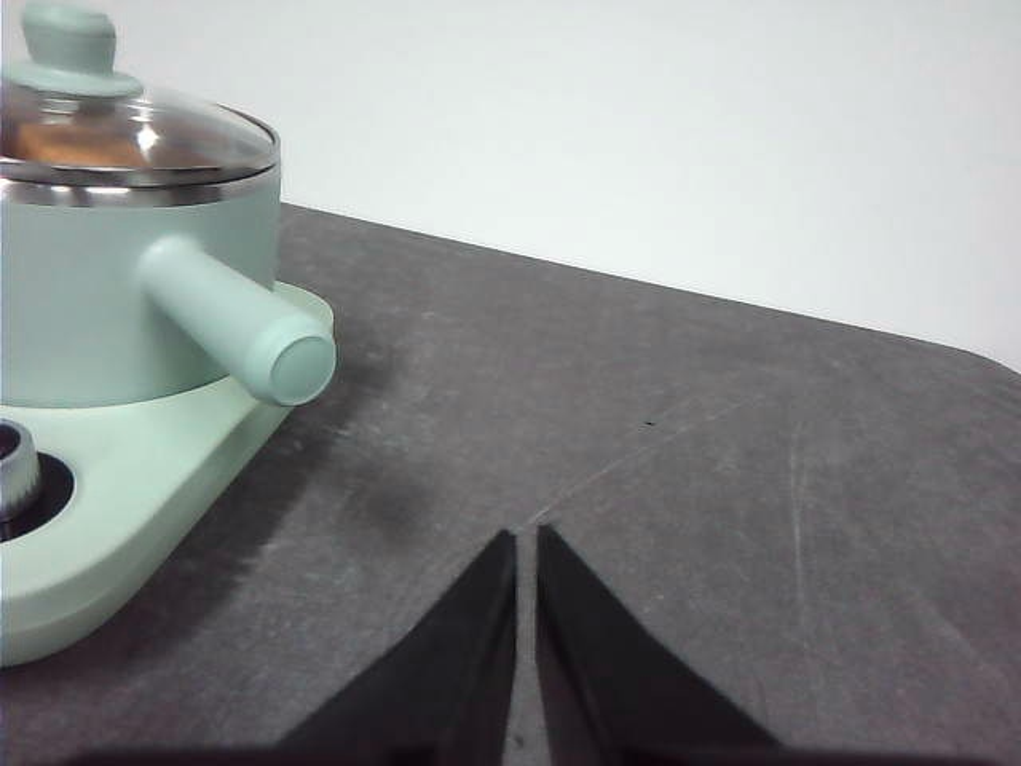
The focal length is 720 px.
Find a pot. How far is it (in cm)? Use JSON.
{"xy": [139, 192], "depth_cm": 25.3}
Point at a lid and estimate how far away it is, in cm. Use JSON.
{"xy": [83, 126], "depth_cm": 26.3}
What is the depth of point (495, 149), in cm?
69.1
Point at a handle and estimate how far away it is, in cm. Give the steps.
Pixel: (281, 355)
Endpoints: (206, 351), (264, 288)
Size in the image = √((264 − 206)² + (351 − 288)²) = 86 px
True size ≈ 2.8 cm
Depth = focal length × true size / size in the image = 720 × 2.8 / 86 = 23.4 cm
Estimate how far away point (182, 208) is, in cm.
26.5
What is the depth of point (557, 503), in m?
0.374
